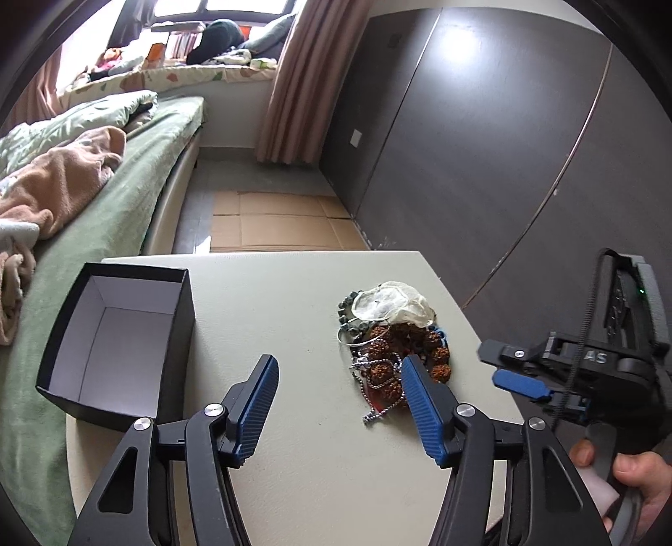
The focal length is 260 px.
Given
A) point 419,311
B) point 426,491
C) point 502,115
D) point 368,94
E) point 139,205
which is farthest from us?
point 368,94

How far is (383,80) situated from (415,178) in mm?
598

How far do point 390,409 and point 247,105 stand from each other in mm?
1673

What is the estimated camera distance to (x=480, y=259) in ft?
2.075

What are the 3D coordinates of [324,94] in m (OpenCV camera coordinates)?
(-0.077, -1.154, 1.183)

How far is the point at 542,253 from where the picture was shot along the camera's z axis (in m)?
0.460

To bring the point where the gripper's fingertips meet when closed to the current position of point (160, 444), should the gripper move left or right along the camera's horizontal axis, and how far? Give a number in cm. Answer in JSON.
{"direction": "left", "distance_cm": 5.4}

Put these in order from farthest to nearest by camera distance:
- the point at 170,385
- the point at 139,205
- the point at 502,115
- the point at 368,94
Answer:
1. the point at 368,94
2. the point at 502,115
3. the point at 139,205
4. the point at 170,385

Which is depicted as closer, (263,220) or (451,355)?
(451,355)

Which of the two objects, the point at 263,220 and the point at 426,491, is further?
the point at 263,220

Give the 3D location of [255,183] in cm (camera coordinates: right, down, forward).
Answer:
(-45.2, -60.1, 128.8)

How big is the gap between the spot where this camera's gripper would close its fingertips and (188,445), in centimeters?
8.8

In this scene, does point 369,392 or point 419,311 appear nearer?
point 369,392

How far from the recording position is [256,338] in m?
0.214

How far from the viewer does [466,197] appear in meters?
0.654

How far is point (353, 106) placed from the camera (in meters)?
1.169

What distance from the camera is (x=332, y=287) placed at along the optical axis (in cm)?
28.1

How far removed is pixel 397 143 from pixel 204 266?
946 mm

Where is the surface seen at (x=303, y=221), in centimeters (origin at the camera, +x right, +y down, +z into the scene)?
(-16.0, -32.2, 114.8)

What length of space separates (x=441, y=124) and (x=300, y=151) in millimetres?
1038

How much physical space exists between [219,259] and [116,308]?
125mm

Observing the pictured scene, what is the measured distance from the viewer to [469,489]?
0.043m

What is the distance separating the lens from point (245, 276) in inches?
10.13

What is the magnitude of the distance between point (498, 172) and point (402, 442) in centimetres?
68.0

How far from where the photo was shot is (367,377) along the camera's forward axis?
0.208 meters

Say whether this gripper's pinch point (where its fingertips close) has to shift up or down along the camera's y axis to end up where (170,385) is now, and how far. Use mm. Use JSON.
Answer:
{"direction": "down", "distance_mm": 22}

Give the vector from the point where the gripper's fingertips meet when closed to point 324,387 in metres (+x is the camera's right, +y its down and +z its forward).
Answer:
(-0.011, 0.043, 0.072)
